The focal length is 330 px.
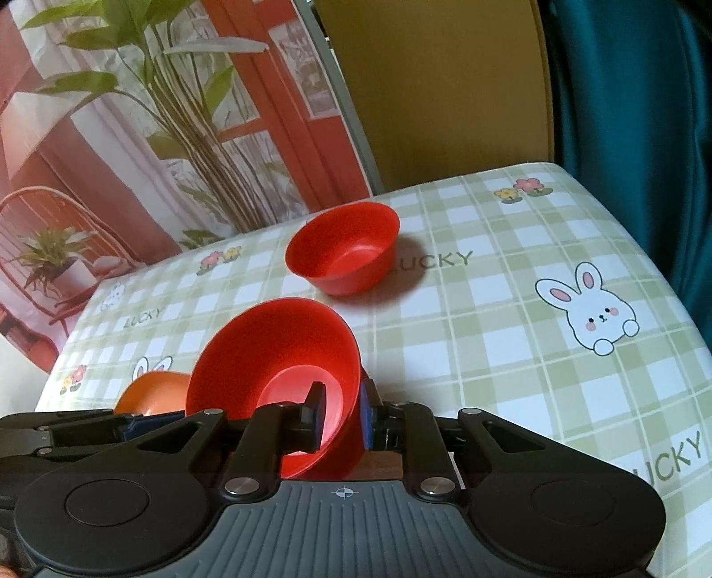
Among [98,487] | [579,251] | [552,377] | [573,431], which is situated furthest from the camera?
[579,251]

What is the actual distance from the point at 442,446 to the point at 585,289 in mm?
264

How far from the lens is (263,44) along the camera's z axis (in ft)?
1.067

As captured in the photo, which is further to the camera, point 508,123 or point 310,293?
point 508,123

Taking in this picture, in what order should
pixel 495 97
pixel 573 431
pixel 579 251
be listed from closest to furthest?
pixel 573 431
pixel 579 251
pixel 495 97

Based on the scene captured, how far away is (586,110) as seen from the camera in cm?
29.4

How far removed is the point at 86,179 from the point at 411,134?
578mm

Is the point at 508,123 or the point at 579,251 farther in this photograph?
the point at 508,123

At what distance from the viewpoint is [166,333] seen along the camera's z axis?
409mm

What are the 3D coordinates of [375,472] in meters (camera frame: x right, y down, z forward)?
(0.024, 0.112, 0.208)

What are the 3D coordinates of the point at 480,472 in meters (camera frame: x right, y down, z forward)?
(0.031, 0.036, 0.063)

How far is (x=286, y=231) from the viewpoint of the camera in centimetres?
47.7

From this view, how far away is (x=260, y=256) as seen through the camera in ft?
1.482

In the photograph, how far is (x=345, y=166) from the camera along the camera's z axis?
465mm

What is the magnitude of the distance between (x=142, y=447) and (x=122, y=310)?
1.846ft

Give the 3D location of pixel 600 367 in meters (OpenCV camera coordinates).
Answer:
(0.196, 0.044, 0.192)

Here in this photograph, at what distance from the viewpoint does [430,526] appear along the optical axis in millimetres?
45

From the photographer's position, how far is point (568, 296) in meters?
0.244

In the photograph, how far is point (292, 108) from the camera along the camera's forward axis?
402 millimetres

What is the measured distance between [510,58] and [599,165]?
0.637ft

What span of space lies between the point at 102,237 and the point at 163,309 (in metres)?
0.306

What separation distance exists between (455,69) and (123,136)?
52.1cm

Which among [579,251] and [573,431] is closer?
[573,431]
